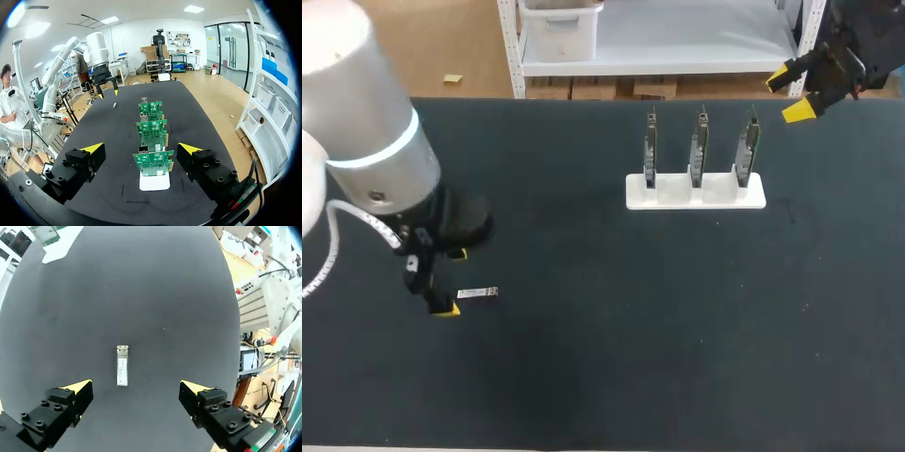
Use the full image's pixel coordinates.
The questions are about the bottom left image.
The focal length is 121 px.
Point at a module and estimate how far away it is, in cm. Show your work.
Pixel: (121, 365)
Endpoints: (122, 345), (122, 386)
Span in the image = 386 − 345 = 41 px
Real span ≈ 5.6 cm
Depth = focal length × real span ÷ span in the image = 121 × 5.6 ÷ 41 = 16.5 cm
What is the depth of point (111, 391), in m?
0.16
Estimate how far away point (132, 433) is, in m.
0.14
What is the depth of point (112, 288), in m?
0.18
